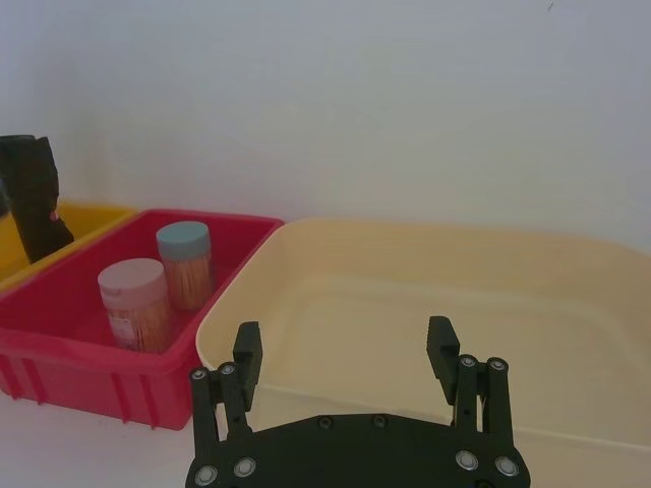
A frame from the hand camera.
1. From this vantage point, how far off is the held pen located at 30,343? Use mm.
No held pen in view
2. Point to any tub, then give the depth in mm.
427,276, 433 millimetres
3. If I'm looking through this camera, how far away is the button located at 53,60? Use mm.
Not in this picture
